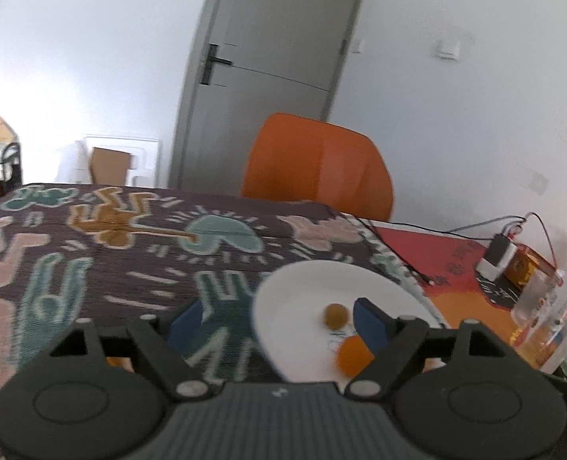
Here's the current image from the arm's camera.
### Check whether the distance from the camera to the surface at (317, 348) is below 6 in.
No

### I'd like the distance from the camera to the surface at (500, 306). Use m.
0.453 m

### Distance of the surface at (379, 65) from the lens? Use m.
1.288 m

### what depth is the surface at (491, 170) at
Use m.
0.767 m

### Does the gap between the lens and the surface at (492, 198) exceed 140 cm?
No

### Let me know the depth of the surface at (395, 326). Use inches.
4.1 in

